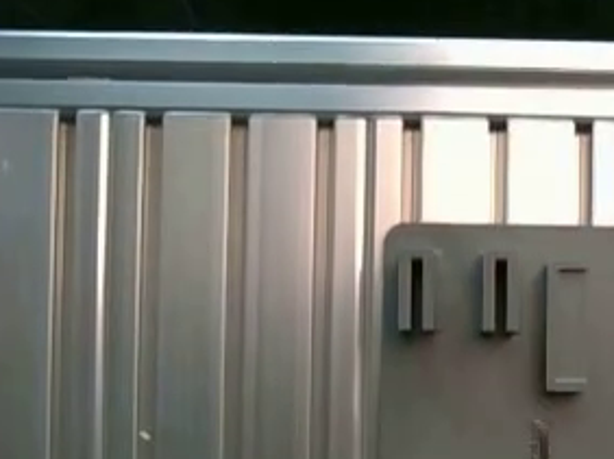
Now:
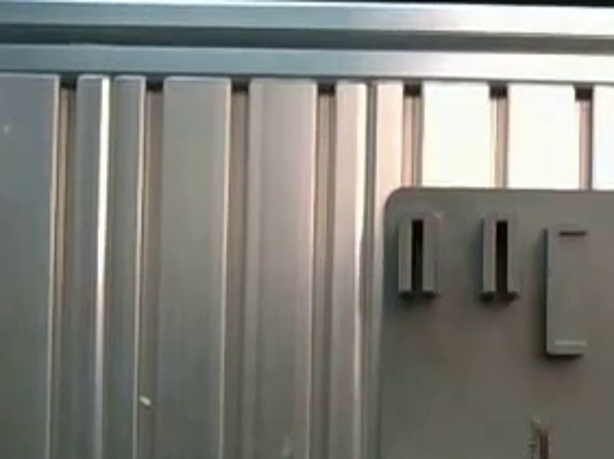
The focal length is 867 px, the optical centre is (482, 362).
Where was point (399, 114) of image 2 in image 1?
[398, 148]
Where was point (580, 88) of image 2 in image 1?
[579, 122]
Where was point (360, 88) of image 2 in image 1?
[359, 122]
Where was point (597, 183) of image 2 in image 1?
[597, 219]
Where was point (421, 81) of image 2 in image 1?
[420, 116]
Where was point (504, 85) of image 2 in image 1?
[503, 120]
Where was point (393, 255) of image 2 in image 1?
[392, 292]
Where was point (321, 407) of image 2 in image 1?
[320, 443]
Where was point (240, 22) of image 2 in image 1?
[239, 57]
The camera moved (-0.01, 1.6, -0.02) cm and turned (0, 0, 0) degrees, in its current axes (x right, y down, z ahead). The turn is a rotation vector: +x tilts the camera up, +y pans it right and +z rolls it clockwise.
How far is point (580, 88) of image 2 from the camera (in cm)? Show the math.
Match in image 1: (579, 122)
Lens distortion: small
With the camera's turn undone = (579, 122) rotated by (0, 0, 0) degrees = (579, 122)
Shift in y = 122 - 88 = 34 px
Pixels from centre = 122 - 362 = -240 px
Depth = (focal length × move down - pixels from centre × move ahead) / shift = (867 × 1.6 - (-240) × (-0.02)) / 34 = (1387.2 - 4.8) / 34 = 1382.4 / 34 = 40.7 cm
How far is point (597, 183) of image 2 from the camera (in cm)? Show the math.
Match in image 1: (597, 219)
Lens distortion: small
With the camera's turn undone = (597, 219) rotated by (0, 0, 0) degrees = (597, 219)
Shift in y = 219 - 183 = 36 px
Pixels from centre = 219 - 362 = -143 px
Depth = (focal length × move down - pixels from centre × move ahead) / shift = (867 × 1.6 - (-143) × (-0.02)) / 36 = (1387.2 - 2.86) / 36 = 1384.34 / 36 = 38.5 cm
